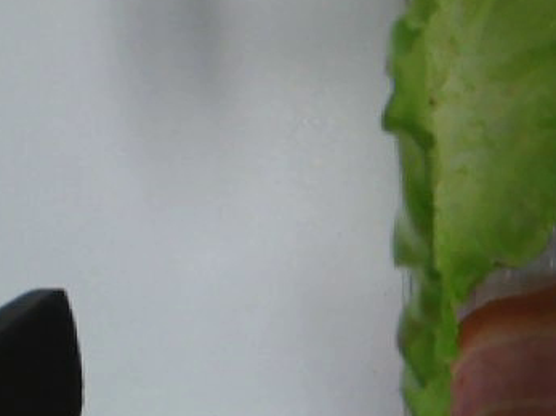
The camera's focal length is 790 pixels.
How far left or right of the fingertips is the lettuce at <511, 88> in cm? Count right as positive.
2.7

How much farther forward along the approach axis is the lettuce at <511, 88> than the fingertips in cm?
6.5

